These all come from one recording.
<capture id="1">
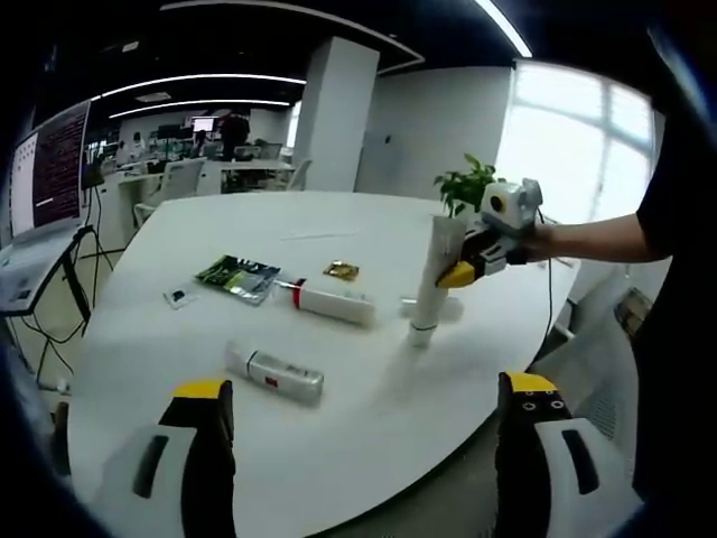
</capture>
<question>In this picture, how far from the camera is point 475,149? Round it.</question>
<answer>232 cm</answer>
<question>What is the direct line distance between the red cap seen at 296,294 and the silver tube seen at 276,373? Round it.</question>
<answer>15 cm</answer>
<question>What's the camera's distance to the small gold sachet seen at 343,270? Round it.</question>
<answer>50 cm</answer>
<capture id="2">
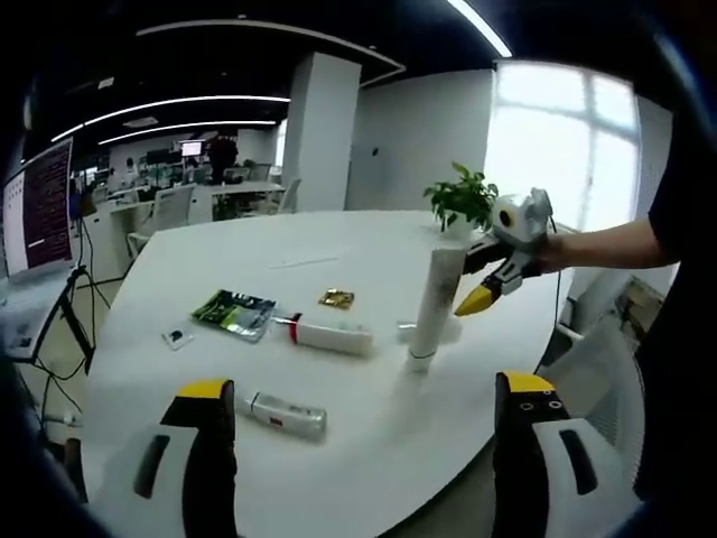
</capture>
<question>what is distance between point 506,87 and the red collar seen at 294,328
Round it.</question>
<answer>304 cm</answer>
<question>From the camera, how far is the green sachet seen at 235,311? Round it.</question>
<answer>39 cm</answer>
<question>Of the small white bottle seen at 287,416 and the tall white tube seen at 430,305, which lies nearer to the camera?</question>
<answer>the small white bottle</answer>
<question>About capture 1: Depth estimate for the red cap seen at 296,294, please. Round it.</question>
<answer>35 cm</answer>
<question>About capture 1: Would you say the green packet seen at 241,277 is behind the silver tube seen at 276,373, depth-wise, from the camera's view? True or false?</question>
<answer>true</answer>
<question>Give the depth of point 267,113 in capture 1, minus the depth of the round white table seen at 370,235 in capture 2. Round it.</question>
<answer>401 cm</answer>
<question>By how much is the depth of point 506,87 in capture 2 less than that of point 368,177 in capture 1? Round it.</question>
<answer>219 cm</answer>
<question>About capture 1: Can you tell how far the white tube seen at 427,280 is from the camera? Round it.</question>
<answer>29 cm</answer>
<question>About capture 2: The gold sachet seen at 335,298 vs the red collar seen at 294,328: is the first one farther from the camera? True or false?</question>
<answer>true</answer>
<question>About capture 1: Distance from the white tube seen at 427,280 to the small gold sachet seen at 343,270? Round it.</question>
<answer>24 cm</answer>
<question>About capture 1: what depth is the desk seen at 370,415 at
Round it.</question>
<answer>23 cm</answer>
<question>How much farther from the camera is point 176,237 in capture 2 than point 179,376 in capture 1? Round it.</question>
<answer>53 cm</answer>
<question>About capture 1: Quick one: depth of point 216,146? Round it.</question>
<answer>329 cm</answer>
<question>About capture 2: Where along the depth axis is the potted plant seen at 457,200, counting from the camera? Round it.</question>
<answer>99 cm</answer>
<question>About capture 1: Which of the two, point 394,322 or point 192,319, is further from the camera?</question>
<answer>point 394,322</answer>
